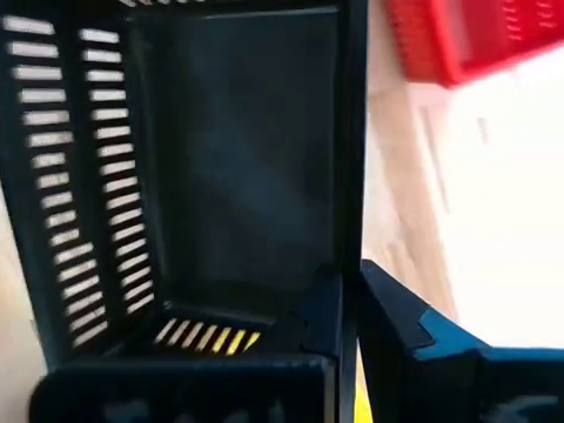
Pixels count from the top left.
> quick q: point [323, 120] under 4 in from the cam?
Nope.
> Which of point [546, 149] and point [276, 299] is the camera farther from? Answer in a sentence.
Measured from the camera, the farther of point [546, 149] and point [276, 299] is point [546, 149].
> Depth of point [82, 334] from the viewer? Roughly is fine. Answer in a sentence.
From the viewpoint of this photo, point [82, 334] is 6 in away.
